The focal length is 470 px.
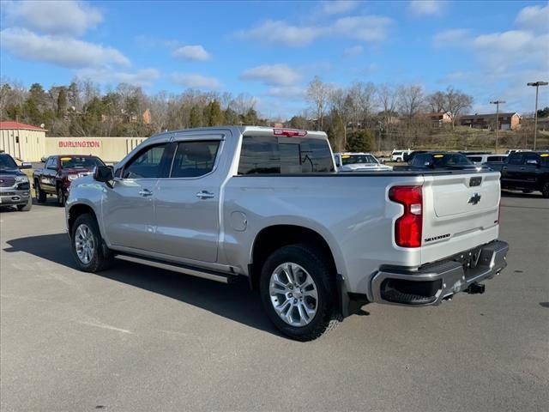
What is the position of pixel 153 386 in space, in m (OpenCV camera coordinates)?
(-0.91, 1.36, 3.56)

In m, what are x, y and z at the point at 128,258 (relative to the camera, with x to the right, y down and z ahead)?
(-1.92, 0.69, 6.21)

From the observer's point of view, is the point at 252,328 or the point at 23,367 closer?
the point at 23,367

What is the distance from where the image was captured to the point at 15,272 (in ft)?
23.1

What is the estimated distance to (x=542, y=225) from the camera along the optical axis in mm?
11258

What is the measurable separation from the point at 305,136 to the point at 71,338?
3449 mm

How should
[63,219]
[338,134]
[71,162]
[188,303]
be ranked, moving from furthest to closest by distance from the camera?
[338,134] > [71,162] > [63,219] > [188,303]

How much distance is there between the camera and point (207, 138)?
530cm

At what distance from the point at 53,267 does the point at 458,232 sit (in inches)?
238

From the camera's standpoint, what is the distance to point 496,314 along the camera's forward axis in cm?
498

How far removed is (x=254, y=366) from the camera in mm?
3857

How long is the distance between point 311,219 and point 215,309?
185cm

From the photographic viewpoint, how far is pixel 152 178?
582 centimetres

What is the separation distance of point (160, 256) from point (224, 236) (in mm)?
1256

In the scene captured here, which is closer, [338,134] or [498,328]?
[498,328]

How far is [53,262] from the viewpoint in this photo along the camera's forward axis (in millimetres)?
7723

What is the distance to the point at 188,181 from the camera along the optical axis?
530 centimetres

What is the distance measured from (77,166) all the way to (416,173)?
14.7m

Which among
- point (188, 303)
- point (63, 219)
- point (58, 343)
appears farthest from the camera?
point (63, 219)

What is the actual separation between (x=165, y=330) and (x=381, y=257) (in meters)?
2.31

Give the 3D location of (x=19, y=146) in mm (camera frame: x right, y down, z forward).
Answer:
(-29276, -6839, 54219)

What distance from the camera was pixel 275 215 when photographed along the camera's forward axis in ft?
14.4
